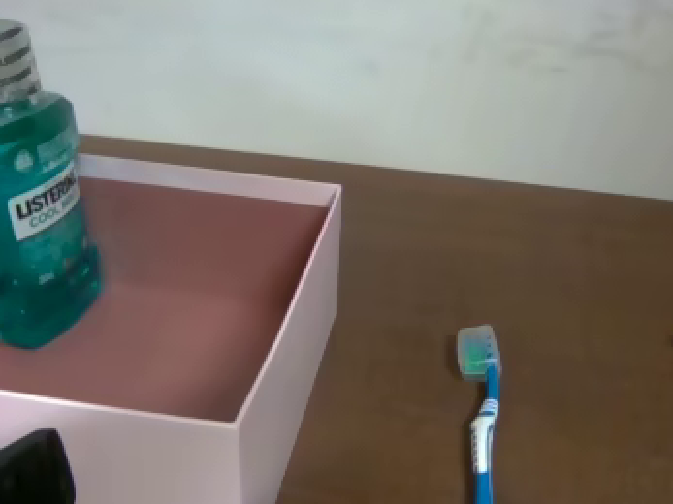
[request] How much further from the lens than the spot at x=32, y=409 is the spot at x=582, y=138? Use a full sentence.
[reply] Measured from the camera, the spot at x=582, y=138 sits behind the spot at x=32, y=409 by 367 mm.
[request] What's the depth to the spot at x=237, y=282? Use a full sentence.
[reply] The spot at x=237, y=282 appears at a camera distance of 414 mm.
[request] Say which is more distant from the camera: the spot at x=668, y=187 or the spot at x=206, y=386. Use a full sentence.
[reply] Seen from the camera, of the spot at x=668, y=187 and the spot at x=206, y=386 the further one is the spot at x=668, y=187.
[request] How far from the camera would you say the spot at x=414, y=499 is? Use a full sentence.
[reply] By my estimate, the spot at x=414, y=499 is 294 mm from the camera.
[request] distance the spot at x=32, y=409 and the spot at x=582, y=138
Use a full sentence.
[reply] From the spot at x=32, y=409 to the spot at x=582, y=138 it is 522 mm.
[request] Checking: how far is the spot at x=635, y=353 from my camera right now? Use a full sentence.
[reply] The camera sees the spot at x=635, y=353 at a depth of 389 mm.
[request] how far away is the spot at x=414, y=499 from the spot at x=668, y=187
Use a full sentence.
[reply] The spot at x=668, y=187 and the spot at x=414, y=499 are 448 mm apart.
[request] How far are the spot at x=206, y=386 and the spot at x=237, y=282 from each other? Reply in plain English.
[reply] Straight-line distance, the spot at x=206, y=386 to the spot at x=237, y=282: 81 mm.
